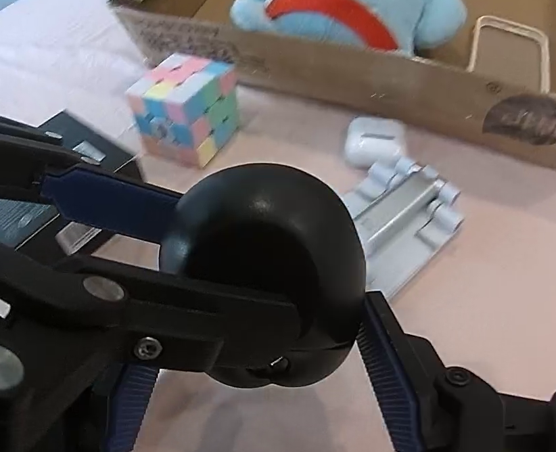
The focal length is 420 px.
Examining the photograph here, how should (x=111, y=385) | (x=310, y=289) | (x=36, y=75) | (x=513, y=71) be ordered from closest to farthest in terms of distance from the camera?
(x=111, y=385), (x=310, y=289), (x=513, y=71), (x=36, y=75)

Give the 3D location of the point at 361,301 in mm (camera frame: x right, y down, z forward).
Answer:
(21, 19, 104)

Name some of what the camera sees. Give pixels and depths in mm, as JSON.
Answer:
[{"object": "ball", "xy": [264, 235], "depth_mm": 92}]

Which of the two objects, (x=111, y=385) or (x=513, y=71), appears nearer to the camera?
(x=111, y=385)

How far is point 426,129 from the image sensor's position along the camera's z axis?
0.949 feet

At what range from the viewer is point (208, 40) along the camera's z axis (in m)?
0.296

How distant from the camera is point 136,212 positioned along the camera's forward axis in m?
0.126

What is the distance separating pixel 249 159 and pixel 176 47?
0.431 ft

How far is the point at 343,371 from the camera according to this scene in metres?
0.186

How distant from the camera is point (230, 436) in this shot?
6.62 inches

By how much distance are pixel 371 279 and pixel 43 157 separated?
0.157 meters

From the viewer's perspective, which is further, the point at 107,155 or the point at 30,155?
the point at 107,155

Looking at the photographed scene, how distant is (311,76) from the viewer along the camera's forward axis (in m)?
0.285

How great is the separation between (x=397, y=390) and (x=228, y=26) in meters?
0.266

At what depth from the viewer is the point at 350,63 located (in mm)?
255

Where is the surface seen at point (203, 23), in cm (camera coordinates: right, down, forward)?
(-5.4, -14.7, 27.6)

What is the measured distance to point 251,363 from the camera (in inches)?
3.39

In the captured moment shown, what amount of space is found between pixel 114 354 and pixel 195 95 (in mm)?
215
